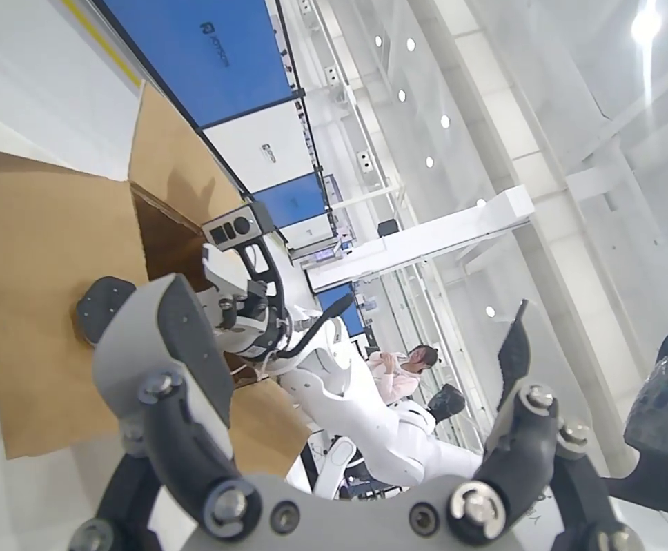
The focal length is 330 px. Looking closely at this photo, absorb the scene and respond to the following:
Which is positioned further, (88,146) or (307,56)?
(307,56)

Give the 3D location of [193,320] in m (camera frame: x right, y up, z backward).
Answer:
(-0.043, -0.014, -0.102)

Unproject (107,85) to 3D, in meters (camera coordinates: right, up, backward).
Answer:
(-1.328, 1.107, -1.947)

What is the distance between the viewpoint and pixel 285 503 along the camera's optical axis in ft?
0.195

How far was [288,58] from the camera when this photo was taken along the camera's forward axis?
8.938 feet

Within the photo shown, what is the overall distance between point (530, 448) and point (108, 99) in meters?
2.499

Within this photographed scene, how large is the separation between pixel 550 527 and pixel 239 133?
372.5cm

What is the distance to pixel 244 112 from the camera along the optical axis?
3.201 m

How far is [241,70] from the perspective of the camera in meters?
2.721

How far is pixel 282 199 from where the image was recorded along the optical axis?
475.5 centimetres

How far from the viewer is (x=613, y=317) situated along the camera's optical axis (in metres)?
3.930

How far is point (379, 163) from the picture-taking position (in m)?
6.475

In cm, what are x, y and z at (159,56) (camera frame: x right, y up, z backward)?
(-126.4, 157.7, -239.9)

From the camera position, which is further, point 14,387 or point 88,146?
point 88,146

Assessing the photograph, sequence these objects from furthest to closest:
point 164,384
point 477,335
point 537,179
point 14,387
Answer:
1. point 477,335
2. point 537,179
3. point 14,387
4. point 164,384

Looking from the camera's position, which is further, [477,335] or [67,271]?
[477,335]

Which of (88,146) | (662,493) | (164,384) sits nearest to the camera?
(164,384)

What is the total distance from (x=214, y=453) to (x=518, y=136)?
5156 millimetres

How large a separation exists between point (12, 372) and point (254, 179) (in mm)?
4240

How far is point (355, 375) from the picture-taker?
41.8 cm

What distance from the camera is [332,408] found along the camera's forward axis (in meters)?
0.395

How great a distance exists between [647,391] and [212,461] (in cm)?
62.0

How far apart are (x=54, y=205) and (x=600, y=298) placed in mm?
5213
